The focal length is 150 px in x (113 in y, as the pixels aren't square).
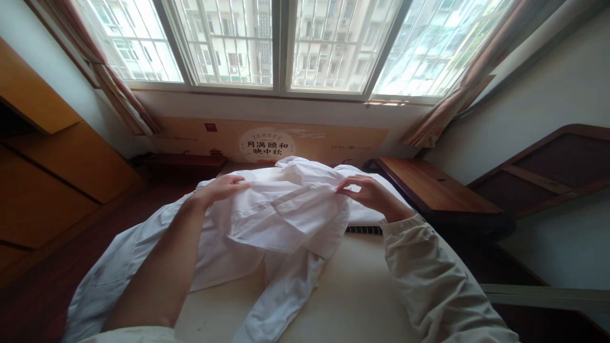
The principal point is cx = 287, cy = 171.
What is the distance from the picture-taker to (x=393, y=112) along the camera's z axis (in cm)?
122.3

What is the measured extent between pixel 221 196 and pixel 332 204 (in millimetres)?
270

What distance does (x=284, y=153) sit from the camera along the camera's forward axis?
1.486 meters

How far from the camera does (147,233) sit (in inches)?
15.19

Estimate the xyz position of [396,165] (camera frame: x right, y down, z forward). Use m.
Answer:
(0.881, -0.068, 1.222)

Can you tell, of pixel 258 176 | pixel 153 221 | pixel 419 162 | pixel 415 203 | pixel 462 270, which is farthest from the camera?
pixel 419 162

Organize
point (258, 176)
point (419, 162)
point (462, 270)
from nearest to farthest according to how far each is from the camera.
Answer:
point (462, 270), point (258, 176), point (419, 162)

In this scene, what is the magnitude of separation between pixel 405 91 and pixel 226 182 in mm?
1544

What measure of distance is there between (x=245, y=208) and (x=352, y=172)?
458 millimetres

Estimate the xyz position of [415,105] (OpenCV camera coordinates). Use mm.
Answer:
(1019, -692, 1199)

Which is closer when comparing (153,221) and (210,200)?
(210,200)

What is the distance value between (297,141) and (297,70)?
2.676 feet

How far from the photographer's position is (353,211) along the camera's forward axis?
447 mm

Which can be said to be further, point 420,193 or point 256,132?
point 256,132

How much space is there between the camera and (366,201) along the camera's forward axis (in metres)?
0.341

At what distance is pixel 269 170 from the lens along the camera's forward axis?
669 millimetres

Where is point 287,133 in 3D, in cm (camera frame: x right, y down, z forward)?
(0.1, -45.6, 135.5)

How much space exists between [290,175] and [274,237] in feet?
1.140

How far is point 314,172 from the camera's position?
47.2 centimetres

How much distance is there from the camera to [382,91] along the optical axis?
1151 millimetres

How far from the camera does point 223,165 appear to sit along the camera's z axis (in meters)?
1.588

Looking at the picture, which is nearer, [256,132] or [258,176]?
[258,176]

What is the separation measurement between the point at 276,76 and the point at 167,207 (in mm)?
1237
